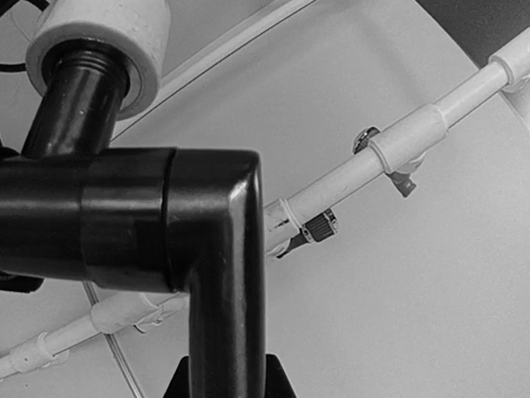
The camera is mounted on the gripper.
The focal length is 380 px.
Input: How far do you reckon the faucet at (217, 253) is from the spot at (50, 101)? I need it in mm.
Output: 49
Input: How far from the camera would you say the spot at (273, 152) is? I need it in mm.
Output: 738
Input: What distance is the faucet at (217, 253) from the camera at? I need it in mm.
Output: 58
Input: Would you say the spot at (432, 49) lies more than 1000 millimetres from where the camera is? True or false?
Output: False
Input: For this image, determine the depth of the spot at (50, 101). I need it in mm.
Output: 70
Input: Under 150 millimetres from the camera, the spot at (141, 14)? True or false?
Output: True
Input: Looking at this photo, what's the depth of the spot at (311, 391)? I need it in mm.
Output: 640
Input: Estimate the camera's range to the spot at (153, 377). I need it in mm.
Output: 701
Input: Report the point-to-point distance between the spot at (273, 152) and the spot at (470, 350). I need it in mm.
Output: 527
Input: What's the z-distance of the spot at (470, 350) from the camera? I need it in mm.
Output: 587
